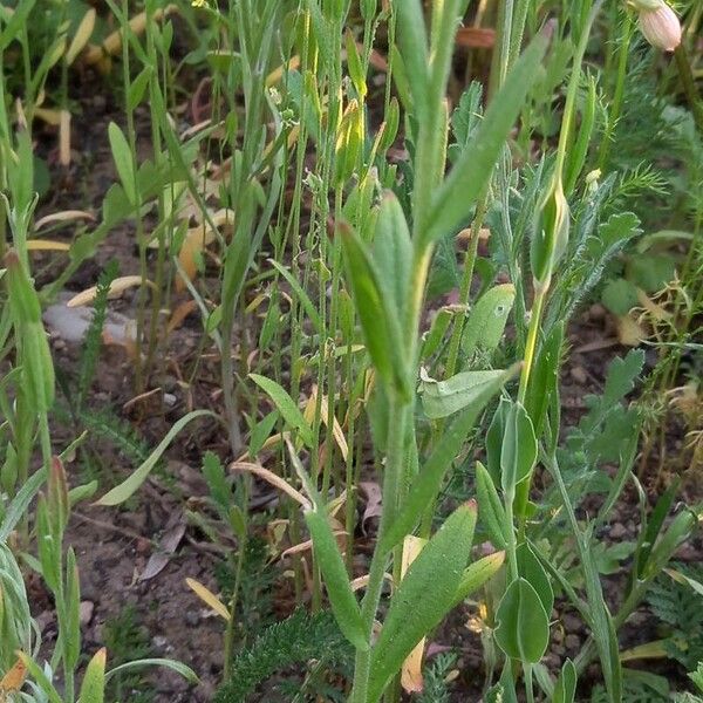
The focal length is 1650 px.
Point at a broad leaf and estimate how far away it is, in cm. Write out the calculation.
Position in the image: (523, 623)
Endpoints: (517, 579), (527, 662)
Size in the image = √((527 − 517)² + (662 − 579)²) = 84 px
Real size ≈ 2.3 cm
Depth = focal length × real size / size in the image = 1650 × 2.3 / 84 = 45.2 cm
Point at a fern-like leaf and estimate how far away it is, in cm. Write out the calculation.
Position in the image: (284, 653)
Endpoints: (213, 700), (336, 626)
Size in the image = √((336 − 213)² + (700 − 626)²) = 144 px
Real size ≈ 4.5 cm
Depth = focal length × real size / size in the image = 1650 × 4.5 / 144 = 51.6 cm
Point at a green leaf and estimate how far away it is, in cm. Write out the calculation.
Position in the image: (483, 145)
Endpoints: (434, 239), (539, 38)
Size in the image = √((539 − 434)² + (239 − 38)²) = 227 px
Real size ≈ 5.0 cm
Depth = focal length × real size / size in the image = 1650 × 5.0 / 227 = 36.3 cm
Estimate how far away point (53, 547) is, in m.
0.431
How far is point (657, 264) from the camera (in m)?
0.717
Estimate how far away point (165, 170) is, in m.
0.662
